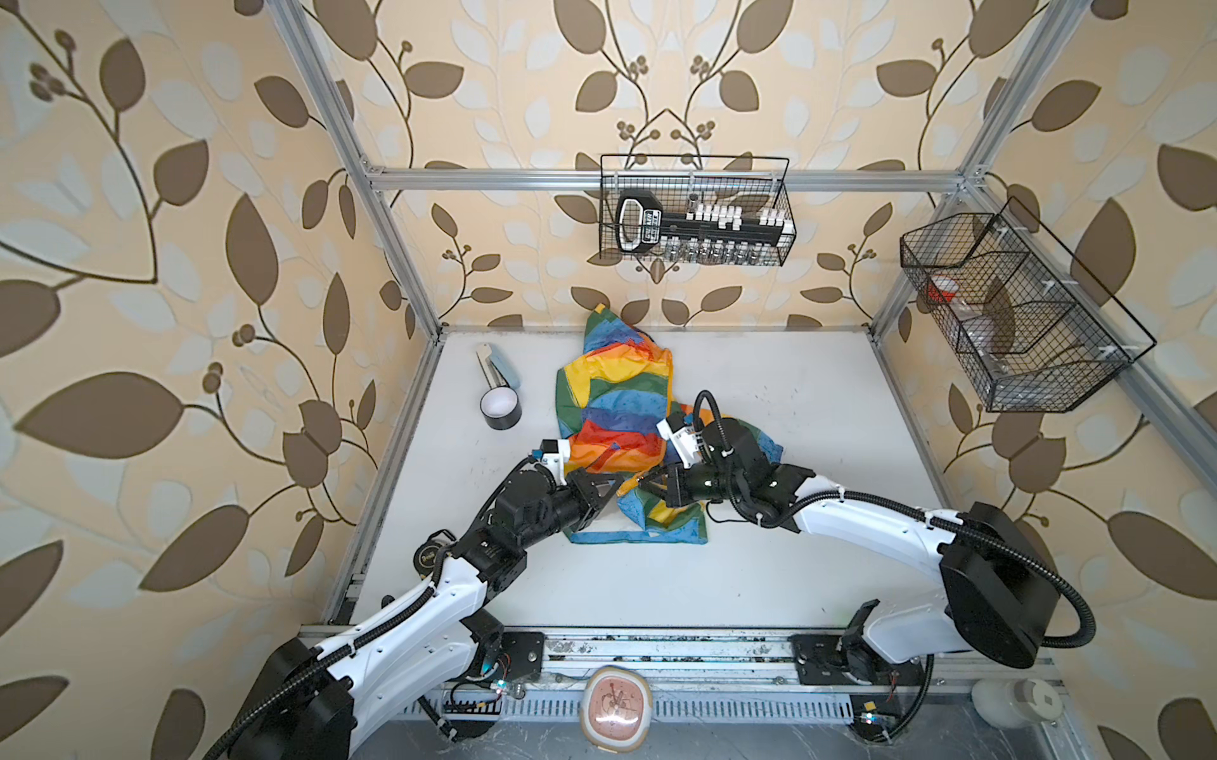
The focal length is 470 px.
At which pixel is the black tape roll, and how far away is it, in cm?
(500, 406), 107.7 cm
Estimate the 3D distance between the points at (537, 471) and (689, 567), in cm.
39.6
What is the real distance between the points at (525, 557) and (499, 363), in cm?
58.7
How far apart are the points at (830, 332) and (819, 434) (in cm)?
34.2
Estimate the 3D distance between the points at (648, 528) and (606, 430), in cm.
24.4
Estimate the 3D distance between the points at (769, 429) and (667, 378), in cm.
25.5
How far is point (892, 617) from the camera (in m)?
0.599
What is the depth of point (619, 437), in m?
0.974
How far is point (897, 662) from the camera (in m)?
0.618
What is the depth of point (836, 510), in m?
0.551
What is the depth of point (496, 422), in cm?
103.1
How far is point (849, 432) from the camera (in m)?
1.030
